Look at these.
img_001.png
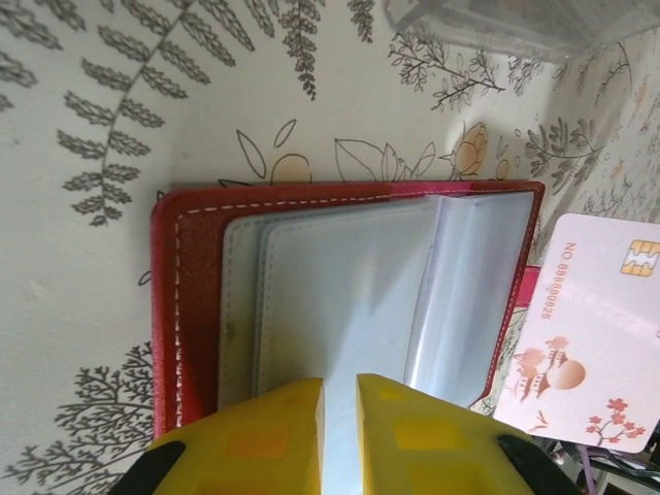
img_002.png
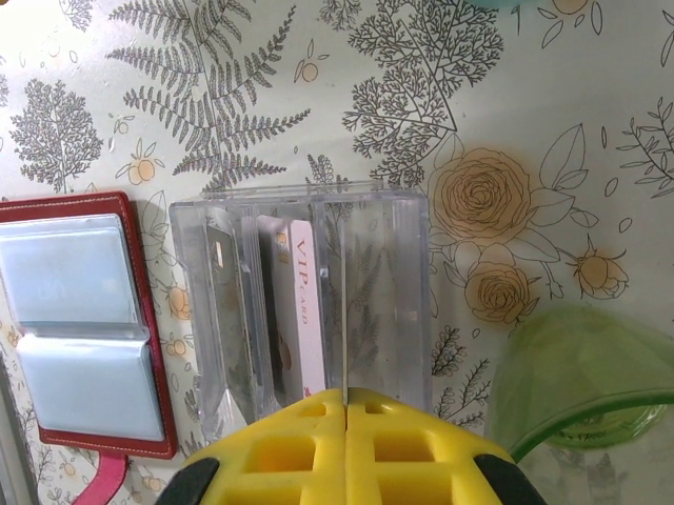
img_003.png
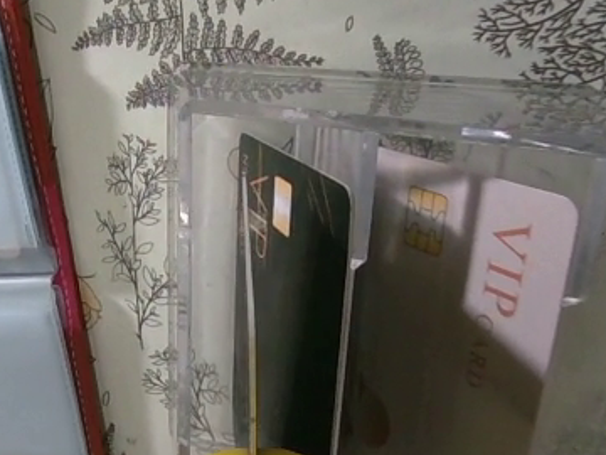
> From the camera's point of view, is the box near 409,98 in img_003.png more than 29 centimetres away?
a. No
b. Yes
a
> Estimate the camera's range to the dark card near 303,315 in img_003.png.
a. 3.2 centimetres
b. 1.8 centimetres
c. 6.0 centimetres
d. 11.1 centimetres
d
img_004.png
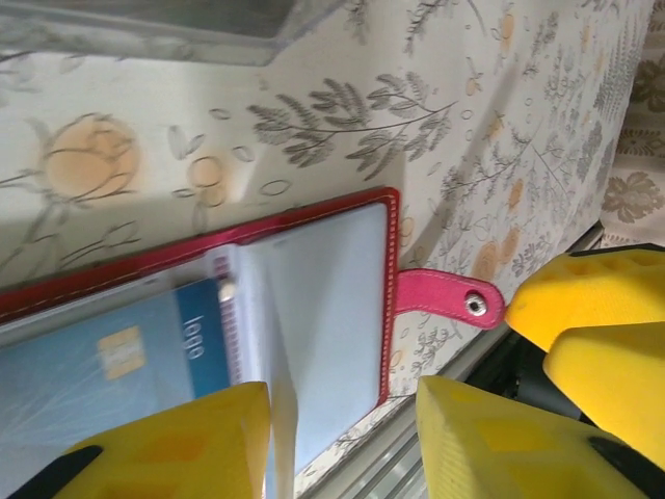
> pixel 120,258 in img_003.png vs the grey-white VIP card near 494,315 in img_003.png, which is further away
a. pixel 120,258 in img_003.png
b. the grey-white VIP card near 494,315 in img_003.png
a
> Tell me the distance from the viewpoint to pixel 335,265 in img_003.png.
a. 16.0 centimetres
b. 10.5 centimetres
b
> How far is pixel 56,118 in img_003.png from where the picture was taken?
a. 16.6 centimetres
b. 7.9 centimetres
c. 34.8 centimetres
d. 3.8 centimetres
a
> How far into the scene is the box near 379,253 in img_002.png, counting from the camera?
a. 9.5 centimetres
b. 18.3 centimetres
b
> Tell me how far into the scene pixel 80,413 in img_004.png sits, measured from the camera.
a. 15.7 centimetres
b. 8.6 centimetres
b
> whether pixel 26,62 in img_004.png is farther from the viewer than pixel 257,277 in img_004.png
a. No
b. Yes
a
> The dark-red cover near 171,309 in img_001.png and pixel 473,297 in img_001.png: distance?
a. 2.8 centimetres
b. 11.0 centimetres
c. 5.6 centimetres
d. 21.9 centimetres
b
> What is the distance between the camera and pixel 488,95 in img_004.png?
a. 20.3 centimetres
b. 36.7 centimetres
a
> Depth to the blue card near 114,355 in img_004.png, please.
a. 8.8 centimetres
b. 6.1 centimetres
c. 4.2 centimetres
a
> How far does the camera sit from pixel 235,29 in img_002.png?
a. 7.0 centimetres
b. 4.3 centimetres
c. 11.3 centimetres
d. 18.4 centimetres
d
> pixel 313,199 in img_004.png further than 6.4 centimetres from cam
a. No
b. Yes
b
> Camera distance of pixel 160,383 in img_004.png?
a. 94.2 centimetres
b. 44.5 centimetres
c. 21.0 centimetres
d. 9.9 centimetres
d
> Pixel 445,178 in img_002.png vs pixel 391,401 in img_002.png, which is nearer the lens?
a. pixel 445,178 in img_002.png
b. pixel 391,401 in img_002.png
b
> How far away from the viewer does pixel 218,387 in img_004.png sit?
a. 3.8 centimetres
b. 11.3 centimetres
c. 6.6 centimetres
b
